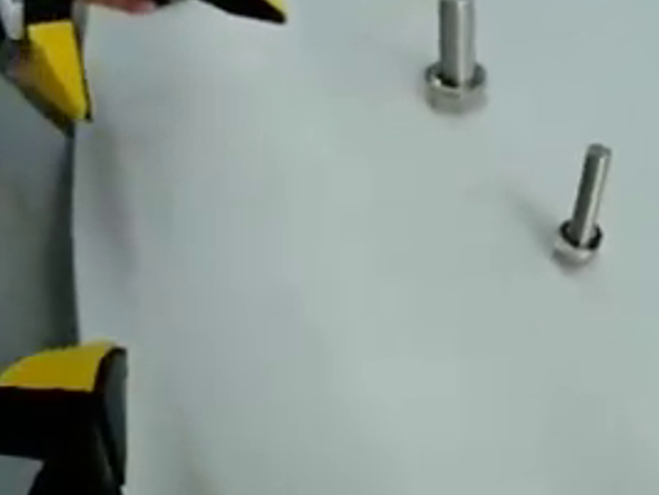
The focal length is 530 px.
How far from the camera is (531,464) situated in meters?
0.159

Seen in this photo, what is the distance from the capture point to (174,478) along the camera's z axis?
17.7 cm

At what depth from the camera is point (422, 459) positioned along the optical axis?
0.554 ft

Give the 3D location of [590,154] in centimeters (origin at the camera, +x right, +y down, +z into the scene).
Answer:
(9.2, -3.0, 16.8)

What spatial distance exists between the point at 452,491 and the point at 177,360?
118 millimetres

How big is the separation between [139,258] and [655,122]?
28.6cm

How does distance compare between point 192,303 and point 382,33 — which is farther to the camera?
point 382,33

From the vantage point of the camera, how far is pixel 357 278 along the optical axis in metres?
0.223

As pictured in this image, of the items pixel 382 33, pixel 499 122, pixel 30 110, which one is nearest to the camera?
pixel 499 122

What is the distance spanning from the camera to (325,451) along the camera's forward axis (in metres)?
0.177

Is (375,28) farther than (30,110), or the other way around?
(375,28)

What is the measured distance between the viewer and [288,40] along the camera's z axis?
1.204 ft

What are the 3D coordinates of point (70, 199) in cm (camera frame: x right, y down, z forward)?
(-16.4, -2.3, 30.4)

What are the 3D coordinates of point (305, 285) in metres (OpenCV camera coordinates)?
(-0.010, 0.017, 0.224)

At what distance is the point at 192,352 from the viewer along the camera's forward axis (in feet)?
0.692

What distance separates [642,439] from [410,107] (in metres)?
0.215

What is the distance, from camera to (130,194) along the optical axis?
0.281 meters

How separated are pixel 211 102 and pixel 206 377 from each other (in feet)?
0.634

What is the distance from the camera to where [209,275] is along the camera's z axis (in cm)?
23.6

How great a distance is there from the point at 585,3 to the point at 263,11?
26.1cm

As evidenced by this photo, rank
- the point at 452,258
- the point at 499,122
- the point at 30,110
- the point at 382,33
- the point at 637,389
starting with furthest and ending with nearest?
the point at 382,33, the point at 30,110, the point at 499,122, the point at 452,258, the point at 637,389

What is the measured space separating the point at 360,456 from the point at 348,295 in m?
0.069

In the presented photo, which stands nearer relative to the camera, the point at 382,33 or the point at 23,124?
the point at 23,124
